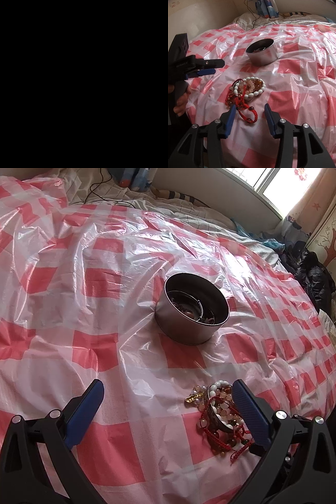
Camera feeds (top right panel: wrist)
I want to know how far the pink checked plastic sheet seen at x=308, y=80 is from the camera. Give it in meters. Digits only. 0.127
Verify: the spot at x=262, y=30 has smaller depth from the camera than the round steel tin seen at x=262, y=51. no
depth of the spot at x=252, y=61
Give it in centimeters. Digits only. 23.4
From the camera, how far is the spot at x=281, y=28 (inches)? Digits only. 16.6
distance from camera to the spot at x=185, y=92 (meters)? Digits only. 0.138
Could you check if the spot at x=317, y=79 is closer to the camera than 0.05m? no
